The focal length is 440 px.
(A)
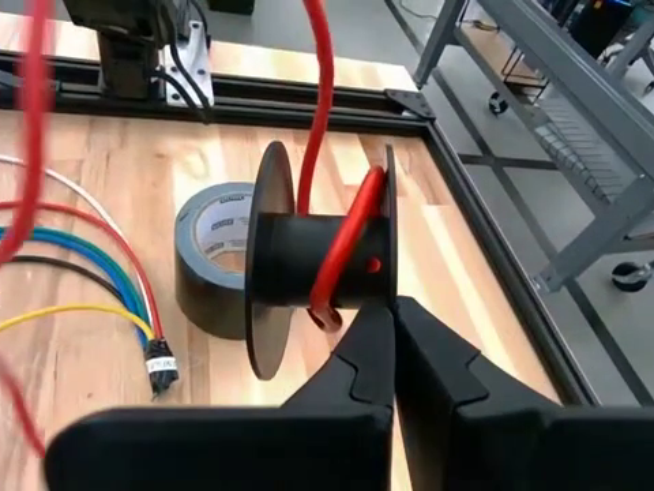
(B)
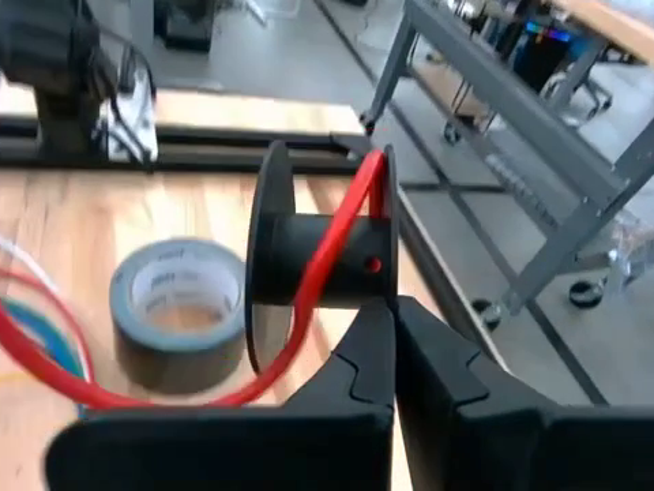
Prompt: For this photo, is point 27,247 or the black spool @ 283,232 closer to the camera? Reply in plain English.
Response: I'd say the black spool @ 283,232.

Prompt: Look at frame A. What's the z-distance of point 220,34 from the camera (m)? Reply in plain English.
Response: About 2.20 m.

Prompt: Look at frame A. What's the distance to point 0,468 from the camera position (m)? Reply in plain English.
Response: Maybe 0.27 m.

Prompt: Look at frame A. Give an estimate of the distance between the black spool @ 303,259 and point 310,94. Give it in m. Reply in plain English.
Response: Around 0.50 m, point to point.

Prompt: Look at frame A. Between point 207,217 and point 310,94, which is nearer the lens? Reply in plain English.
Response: Point 207,217.

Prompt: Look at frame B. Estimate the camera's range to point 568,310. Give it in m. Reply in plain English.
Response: Around 1.71 m.

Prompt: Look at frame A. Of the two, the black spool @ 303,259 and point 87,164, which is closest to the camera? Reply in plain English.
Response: The closer one is the black spool @ 303,259.

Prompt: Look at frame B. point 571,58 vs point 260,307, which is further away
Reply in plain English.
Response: Point 571,58 lies farther out.

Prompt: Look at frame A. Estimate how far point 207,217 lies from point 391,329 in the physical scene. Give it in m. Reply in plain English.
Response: Around 0.28 m, point to point.

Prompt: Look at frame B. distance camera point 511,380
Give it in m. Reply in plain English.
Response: Somewhere near 0.06 m.

